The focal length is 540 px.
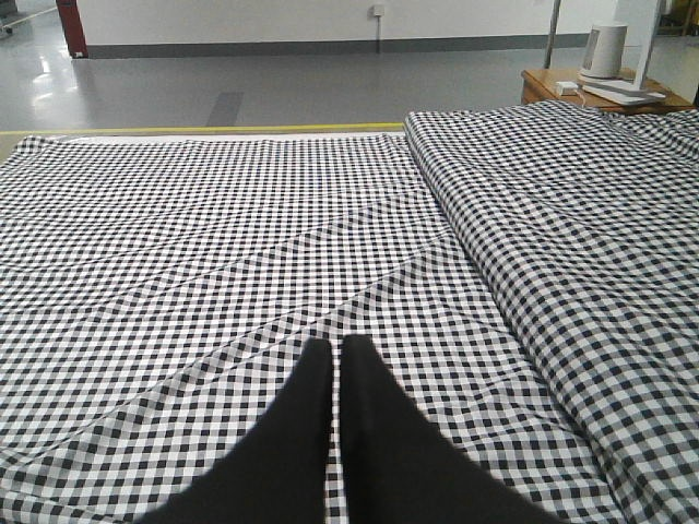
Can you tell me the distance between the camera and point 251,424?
24.95 inches

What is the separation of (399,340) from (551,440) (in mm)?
232

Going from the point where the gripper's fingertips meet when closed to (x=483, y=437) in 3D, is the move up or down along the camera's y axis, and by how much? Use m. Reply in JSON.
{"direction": "down", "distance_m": 0.191}

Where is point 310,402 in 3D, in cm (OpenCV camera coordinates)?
(-0.4, 2.6, 8.6)

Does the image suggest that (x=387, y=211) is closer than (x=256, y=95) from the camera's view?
Yes

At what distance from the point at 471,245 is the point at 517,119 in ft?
1.762

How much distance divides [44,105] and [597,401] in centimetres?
391.1

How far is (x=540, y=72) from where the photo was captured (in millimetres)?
1992

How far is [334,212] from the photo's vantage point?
1077 mm

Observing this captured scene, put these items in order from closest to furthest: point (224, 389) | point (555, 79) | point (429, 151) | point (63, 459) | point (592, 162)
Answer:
1. point (63, 459)
2. point (224, 389)
3. point (592, 162)
4. point (429, 151)
5. point (555, 79)

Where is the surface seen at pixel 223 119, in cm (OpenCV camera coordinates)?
(-68.0, -73.0, 320.1)

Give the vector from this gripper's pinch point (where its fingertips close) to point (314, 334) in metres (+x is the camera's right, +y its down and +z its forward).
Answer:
(-0.033, 0.103, 0.644)

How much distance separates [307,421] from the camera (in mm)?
80

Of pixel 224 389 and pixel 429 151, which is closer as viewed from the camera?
pixel 224 389

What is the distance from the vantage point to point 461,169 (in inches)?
42.20

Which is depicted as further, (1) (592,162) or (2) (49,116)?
(2) (49,116)

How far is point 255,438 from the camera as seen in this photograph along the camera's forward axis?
75mm

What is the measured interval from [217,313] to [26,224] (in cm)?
52.5

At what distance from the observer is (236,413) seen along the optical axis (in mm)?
648

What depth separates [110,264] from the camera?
936 mm

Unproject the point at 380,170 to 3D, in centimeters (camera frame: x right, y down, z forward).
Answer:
(10.1, -16.5, 124.9)

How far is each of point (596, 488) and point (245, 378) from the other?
41.7 centimetres

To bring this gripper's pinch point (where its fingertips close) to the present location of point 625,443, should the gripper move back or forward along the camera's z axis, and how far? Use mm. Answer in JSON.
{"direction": "forward", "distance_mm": 407}

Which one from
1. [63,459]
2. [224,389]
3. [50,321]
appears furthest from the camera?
[50,321]

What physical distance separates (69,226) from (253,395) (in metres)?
0.612

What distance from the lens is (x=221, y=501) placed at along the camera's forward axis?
0.060m

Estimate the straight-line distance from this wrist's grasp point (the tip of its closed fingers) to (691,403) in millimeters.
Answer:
566
